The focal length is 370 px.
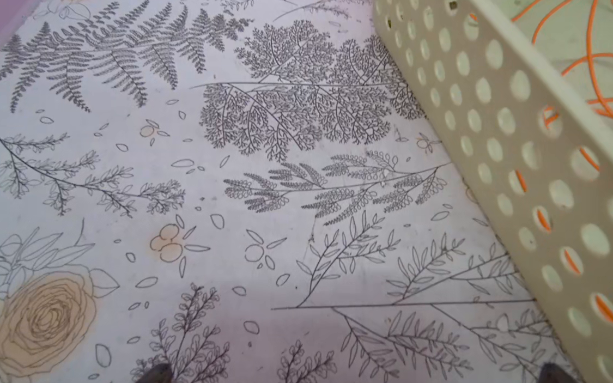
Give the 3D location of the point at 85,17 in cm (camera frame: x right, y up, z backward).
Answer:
(-14.9, 11.3, -27.1)

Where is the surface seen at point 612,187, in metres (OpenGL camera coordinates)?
(0.072, 0.001, -0.076)

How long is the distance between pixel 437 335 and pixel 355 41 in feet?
0.550

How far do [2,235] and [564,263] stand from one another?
0.233 m

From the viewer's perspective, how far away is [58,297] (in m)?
0.170

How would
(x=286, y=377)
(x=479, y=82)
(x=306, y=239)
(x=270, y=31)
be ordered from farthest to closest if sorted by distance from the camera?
(x=270, y=31)
(x=306, y=239)
(x=286, y=377)
(x=479, y=82)

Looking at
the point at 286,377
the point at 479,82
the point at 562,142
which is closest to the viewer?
the point at 562,142

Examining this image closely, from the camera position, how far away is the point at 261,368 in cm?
14.3

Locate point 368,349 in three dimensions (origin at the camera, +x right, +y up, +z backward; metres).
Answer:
(0.024, -0.056, -0.139)

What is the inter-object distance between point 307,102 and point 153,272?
0.108 m

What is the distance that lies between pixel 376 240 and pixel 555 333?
76 millimetres

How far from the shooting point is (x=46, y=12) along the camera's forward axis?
278 mm

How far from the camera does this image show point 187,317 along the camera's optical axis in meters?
0.157

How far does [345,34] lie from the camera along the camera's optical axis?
23.0 centimetres

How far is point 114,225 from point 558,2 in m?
0.289

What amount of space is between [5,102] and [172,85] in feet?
0.310

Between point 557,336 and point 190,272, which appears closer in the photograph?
point 557,336

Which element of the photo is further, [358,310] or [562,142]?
[358,310]

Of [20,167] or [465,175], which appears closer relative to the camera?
[465,175]

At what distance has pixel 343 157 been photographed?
183 millimetres

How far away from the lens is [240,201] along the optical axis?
18.0cm

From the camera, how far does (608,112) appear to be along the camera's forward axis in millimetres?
167

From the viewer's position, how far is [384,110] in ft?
0.636
